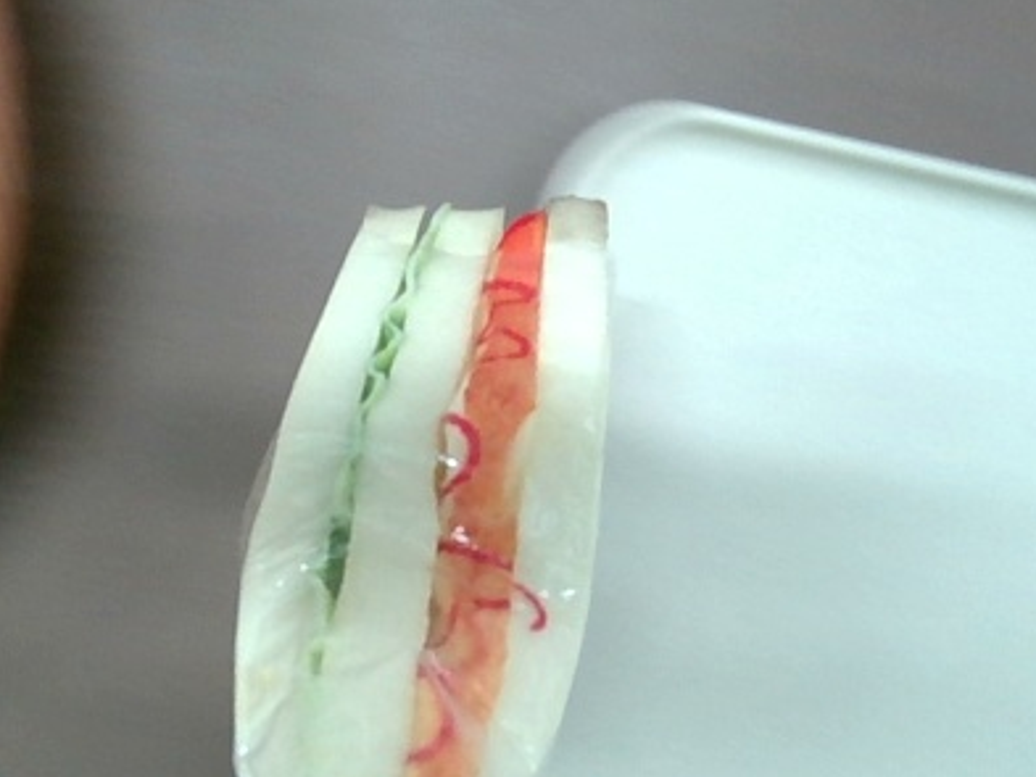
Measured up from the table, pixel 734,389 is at 0.0 centimetres.
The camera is 28.7 centimetres above the table.
